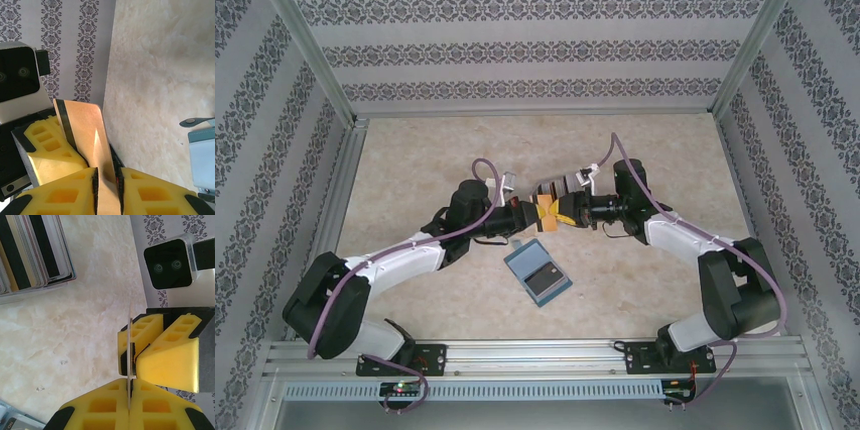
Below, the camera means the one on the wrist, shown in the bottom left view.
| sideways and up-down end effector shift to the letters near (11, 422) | 5.0in to the left / 4.1in down |
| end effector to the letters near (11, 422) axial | 2.0in |
